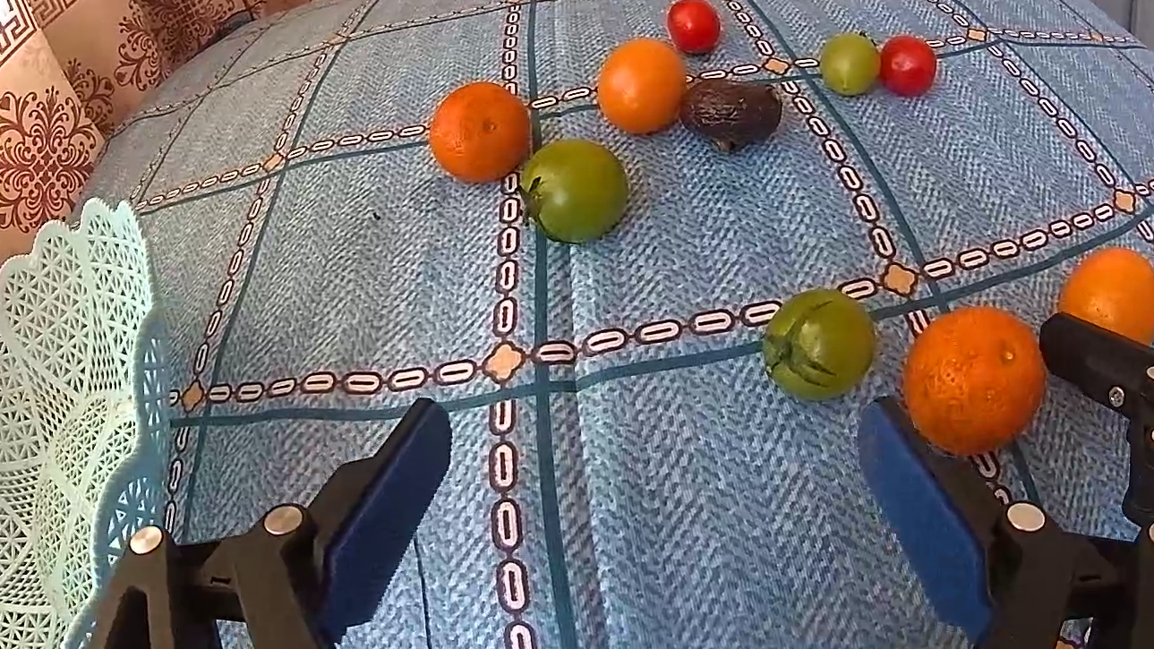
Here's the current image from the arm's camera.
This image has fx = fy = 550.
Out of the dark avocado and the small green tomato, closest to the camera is the dark avocado.
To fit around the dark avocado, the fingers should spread 2.5 cm.
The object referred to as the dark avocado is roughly 3.6 cm long.
